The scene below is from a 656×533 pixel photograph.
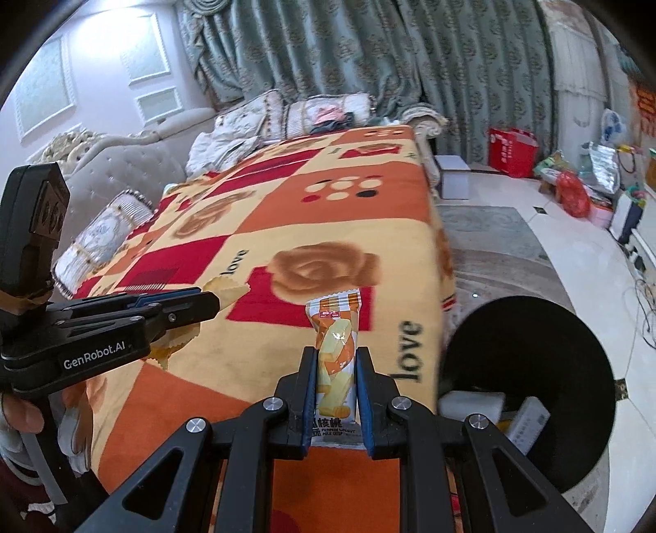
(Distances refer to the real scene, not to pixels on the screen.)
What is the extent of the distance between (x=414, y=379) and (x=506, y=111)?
2.339 meters

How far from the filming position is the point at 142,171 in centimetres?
111.2

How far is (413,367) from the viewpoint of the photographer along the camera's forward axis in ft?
0.587

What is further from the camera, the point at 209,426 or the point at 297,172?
the point at 297,172

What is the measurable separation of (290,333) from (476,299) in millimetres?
782

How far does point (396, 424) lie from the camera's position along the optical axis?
0.073 m

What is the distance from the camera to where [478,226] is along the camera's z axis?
1.070m

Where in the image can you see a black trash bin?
(574, 349)

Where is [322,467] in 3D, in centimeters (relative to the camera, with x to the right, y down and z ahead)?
(-0.6, 12.0, 14.2)

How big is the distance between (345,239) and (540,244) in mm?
1145

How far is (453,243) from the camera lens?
101.9cm

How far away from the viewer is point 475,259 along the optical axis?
3.014 feet

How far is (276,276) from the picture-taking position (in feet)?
0.979

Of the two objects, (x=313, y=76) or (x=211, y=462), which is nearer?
(x=211, y=462)

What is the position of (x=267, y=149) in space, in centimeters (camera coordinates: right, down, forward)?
(-28.2, -64.0, 99.3)

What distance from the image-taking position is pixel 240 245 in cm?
38.0

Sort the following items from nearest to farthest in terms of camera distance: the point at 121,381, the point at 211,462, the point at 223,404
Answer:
the point at 211,462, the point at 223,404, the point at 121,381

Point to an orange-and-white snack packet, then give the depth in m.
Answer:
(334, 353), 0.114 m

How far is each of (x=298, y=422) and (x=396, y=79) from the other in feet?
6.695
